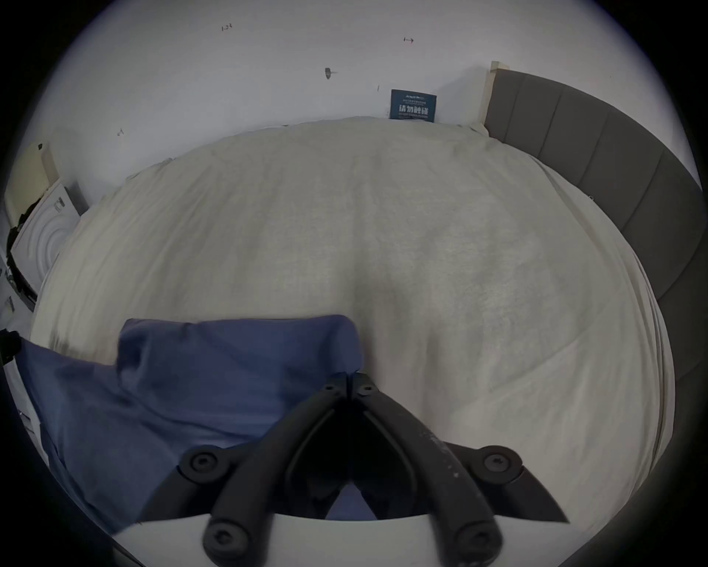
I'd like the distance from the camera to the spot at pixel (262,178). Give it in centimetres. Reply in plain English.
The spot at pixel (262,178) has a depth from the camera of 25.7 cm.
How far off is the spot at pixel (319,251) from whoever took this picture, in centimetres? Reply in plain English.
The depth of the spot at pixel (319,251) is 16.7 cm.
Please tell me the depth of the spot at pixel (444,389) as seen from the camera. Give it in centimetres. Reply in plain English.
Along the camera's viewing axis, the spot at pixel (444,389) is 10.6 cm out.
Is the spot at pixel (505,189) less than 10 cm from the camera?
No
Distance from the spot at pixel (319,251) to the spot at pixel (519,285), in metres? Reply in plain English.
Between the spot at pixel (519,285) and the spot at pixel (319,251), the distance is 0.175 m.
